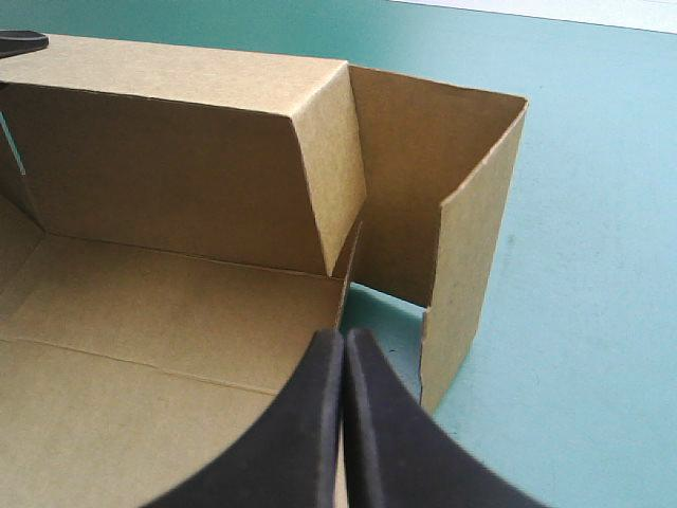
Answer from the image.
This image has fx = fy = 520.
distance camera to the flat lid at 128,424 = 31 cm.
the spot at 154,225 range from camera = 35 cm.
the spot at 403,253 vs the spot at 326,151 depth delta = 9 cm.
